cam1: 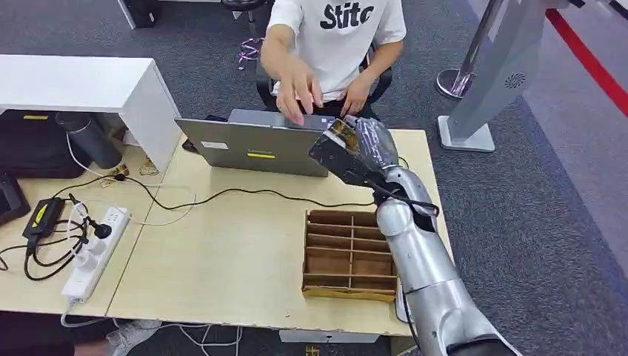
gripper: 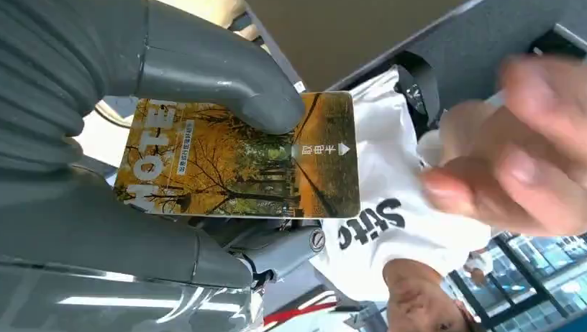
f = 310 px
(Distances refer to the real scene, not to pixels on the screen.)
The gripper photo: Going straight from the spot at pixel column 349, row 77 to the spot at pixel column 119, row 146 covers 42 cm.
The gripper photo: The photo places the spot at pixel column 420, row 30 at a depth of 19 cm.
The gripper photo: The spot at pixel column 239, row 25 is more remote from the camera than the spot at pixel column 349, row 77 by 22 cm.
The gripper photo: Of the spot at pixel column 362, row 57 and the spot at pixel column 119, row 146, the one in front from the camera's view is the spot at pixel column 362, row 57.
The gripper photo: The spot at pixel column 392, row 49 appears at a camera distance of 19 cm.
